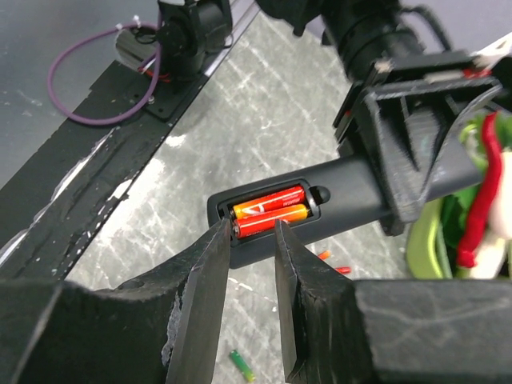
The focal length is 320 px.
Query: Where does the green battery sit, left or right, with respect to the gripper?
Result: left
